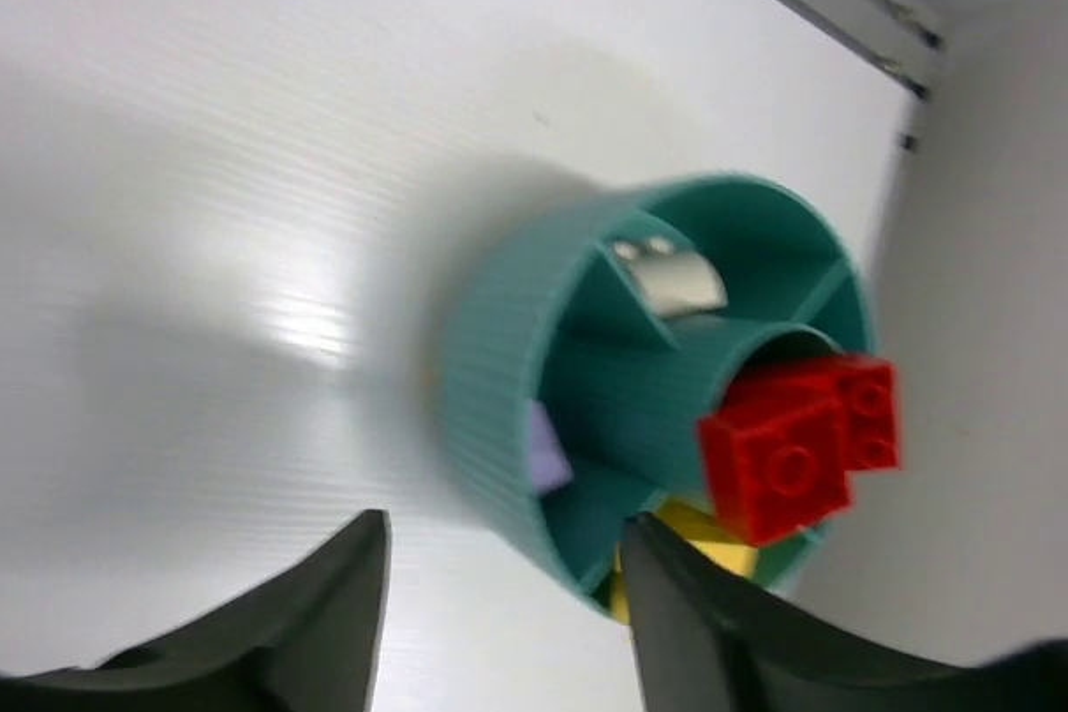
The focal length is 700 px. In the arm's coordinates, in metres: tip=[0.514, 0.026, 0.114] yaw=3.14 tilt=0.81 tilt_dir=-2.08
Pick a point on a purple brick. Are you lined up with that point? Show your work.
Purple brick: pixel (545, 455)
Spot straight below the gripper: (351, 427)
Gap right in the picture ≈ 0.048 m
Gap up in the picture ≈ -0.003 m
Picture right, in the arm's axes = (cos(yaw), sin(yaw)) = (cos(3.14), sin(3.14)) = (-1.000, 0.002)
Picture up, in the arm's axes = (-sin(yaw), cos(yaw)) = (-0.002, -1.000)
Move = gap right × picture right + gap up × picture up = 0.048 × (-1.000, 0.002) + (-0.003) × (-0.002, -1.000) = (-0.048, 0.003) m
Goal = tip + move = (0.514, 0.026) + (-0.048, 0.003) = (0.466, 0.029) m
Length of the move = √((-0.048)² + 0.003²) = 0.048 m
Lined up (within 0.02 m)? 0.048 ≥ 0.02, so no
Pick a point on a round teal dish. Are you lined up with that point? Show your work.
Round teal dish: pixel (522, 369)
Spot straight below the gripper: (351, 427)
Gap right in the picture ≈ 0.026 m
Gap up in the picture ≈ 0.029 m
Picture right, in the arm's axes = (cos(yaw), sin(yaw)) = (cos(3.14), sin(3.14)) = (-1.000, 0.002)
Picture up, in the arm's axes = (-sin(yaw), cos(yaw)) = (-0.002, -1.000)
Move = gap right × picture right + gap up × picture up = 0.026 × (-1.000, 0.002) + 0.029 × (-0.002, -1.000) = (-0.026, -0.029) m
Goal = tip + move = (0.514, 0.026) + (-0.026, -0.029) = (0.488, -0.003) m
Length of the move = √((-0.026)² + (-0.029)²) = 0.039 m
Lined up (within 0.02 m)? 0.039 ≥ 0.02, so no
